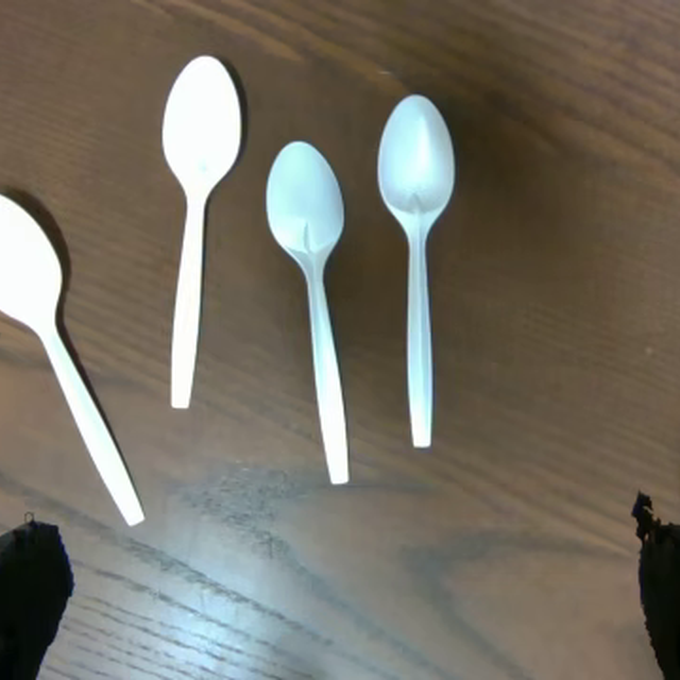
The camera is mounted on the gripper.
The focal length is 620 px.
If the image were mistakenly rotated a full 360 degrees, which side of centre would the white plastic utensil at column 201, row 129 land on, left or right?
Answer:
left
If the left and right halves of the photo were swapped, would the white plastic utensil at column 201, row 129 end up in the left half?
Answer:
no
